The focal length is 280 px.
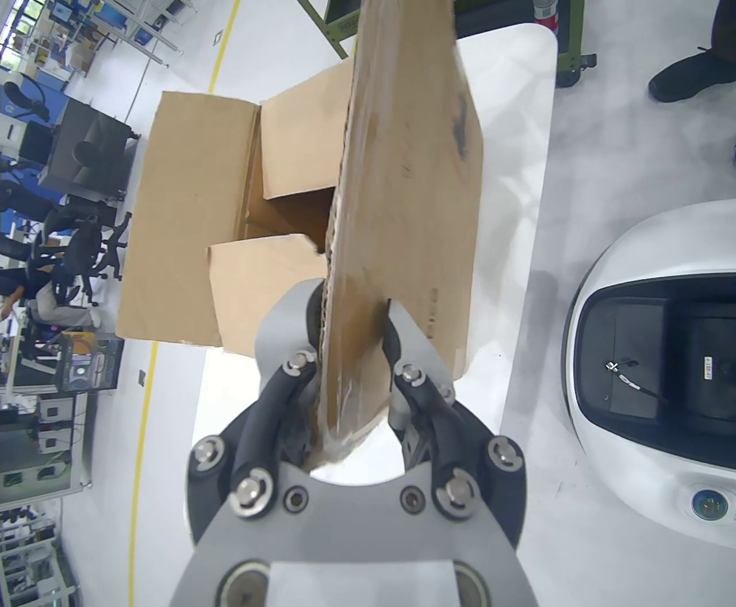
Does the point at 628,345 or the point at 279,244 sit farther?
the point at 628,345

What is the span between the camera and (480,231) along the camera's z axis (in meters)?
0.34

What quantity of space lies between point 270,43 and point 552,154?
75.96 inches

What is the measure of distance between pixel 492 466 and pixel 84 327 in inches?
149.85

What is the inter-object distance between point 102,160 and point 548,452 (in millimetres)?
3821

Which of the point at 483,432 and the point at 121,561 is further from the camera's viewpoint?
the point at 121,561

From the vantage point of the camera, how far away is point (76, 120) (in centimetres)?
220.6

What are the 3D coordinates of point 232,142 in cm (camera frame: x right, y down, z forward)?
(-16.3, -21.3, 34.8)

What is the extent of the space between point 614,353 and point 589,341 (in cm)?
4.9

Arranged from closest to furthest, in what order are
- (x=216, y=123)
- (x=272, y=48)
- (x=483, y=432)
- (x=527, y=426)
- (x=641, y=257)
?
(x=483, y=432) < (x=216, y=123) < (x=641, y=257) < (x=527, y=426) < (x=272, y=48)

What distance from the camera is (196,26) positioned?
2.37 meters

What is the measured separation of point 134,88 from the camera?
296.8 cm

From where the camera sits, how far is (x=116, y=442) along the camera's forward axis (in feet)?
7.42

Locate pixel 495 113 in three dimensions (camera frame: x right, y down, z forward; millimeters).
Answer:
(177, -247, 340)

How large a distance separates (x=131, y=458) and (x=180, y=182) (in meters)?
2.76

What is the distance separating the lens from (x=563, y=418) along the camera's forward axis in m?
0.74

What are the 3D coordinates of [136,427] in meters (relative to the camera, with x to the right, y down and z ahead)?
(-1.759, 0.967, 2.080)

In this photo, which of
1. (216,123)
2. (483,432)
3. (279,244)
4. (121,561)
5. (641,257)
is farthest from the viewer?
(121,561)

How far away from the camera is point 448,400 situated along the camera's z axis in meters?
0.08

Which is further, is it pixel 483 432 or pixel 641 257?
pixel 641 257

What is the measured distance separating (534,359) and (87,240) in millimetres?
3213

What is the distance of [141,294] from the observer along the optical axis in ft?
1.04

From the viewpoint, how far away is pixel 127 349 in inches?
90.75
